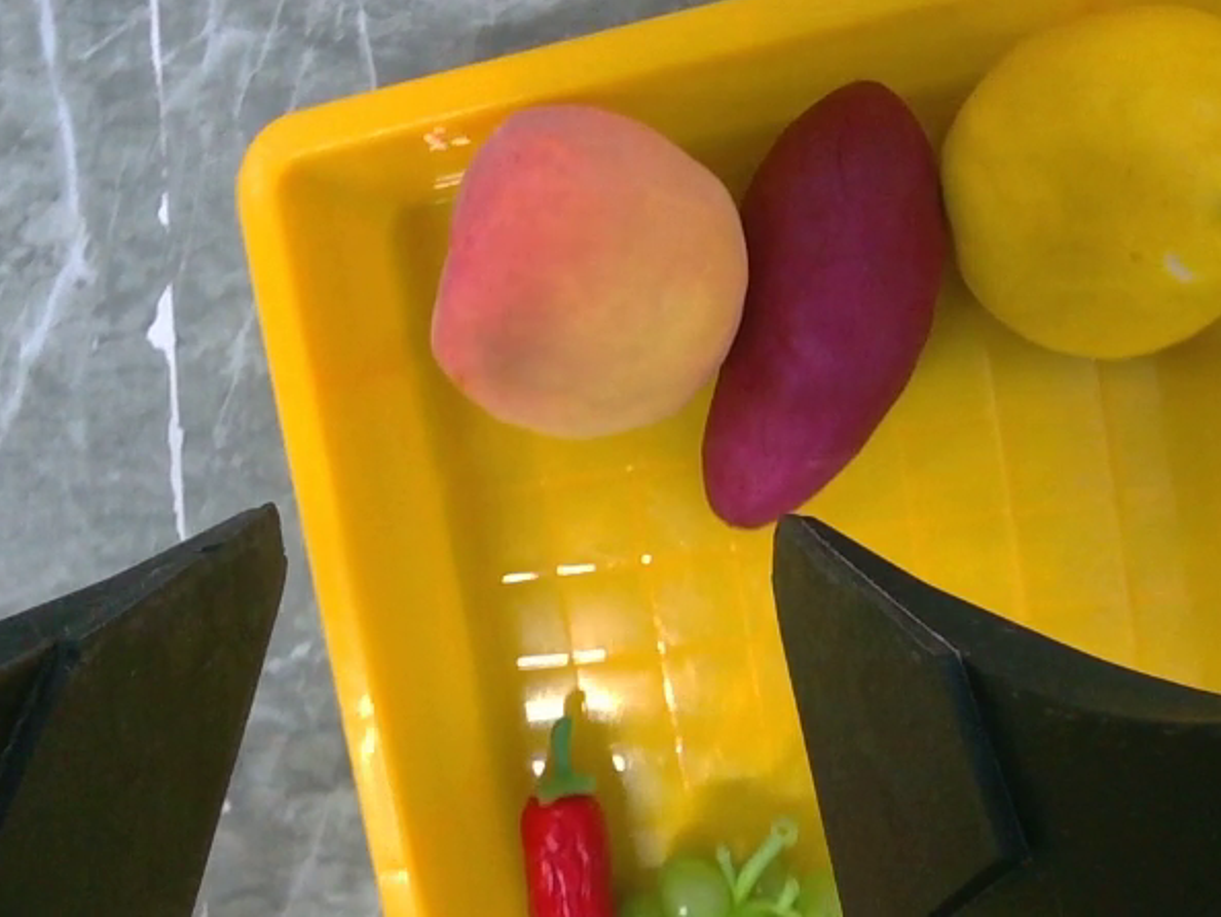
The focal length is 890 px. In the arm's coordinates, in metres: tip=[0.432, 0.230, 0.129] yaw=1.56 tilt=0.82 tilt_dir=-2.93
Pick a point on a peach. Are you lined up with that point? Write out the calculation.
Peach: pixel (593, 288)
Going straight down, the gripper lands at: (637, 453)
Offset right in the picture ~ 0.004 m
Offset up in the picture ~ 0.042 m
Picture right, in the arm's axes = (cos(yaw), sin(yaw)) = (cos(1.56), sin(1.56)) = (0.011, 1.000)
Picture up, in the arm's axes = (-sin(yaw), cos(yaw)) = (-1.000, 0.011)
Move = offset right * picture right + offset up * picture up = 0.004 * (0.011, 1.000) + 0.042 * (-1.000, 0.011) = (-0.042, 0.004) m
Goal = tip + move = (0.432, 0.230) + (-0.042, 0.004) = (0.390, 0.234) m
Length of the move = sqrt((-0.042)**2 + 0.004**2) = 0.042 m
Lined up (within 0.02 m)? 0.042 >= 0.02, so no
